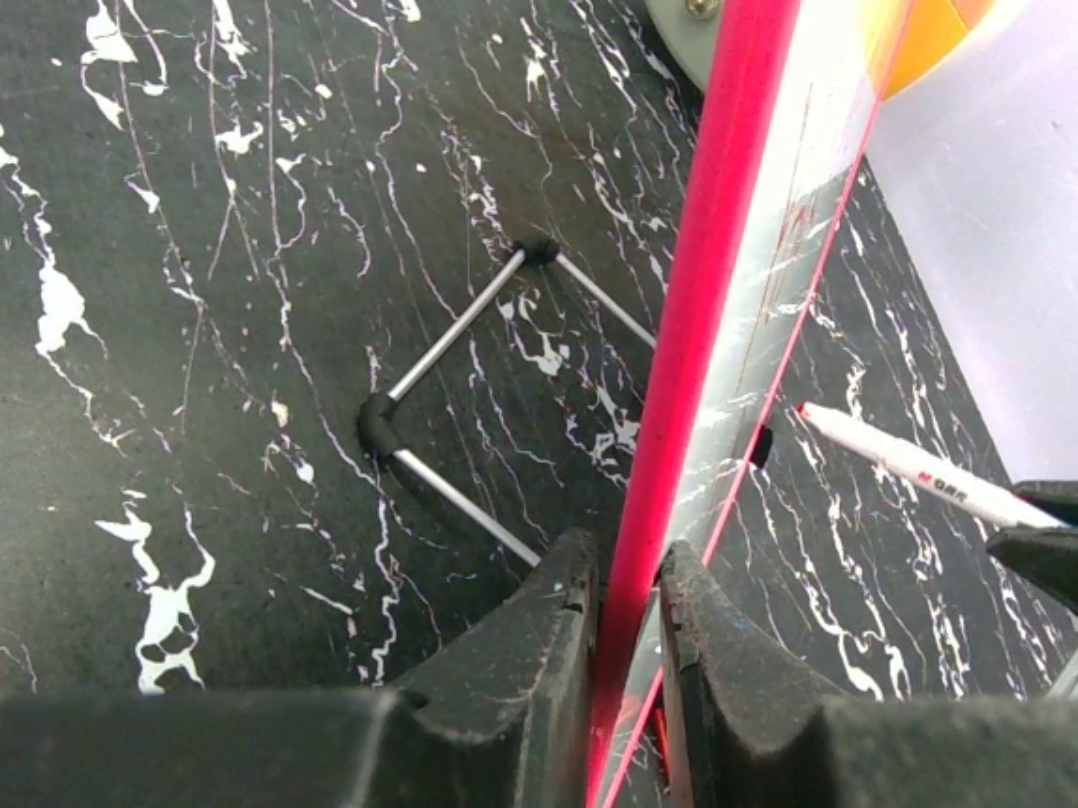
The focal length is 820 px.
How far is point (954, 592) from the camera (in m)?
0.594
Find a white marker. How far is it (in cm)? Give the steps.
Location: (900, 455)
Endpoints: (801, 408), (1039, 527)
Apparent size = sqrt((1039 - 801)^2 + (527 - 408)^2) = 266 px
True size: about 7.7 cm
Depth = focal length * true size / apparent size = 820 * 7.7 / 266 = 23.7 cm
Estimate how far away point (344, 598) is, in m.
0.267
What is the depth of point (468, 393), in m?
0.336
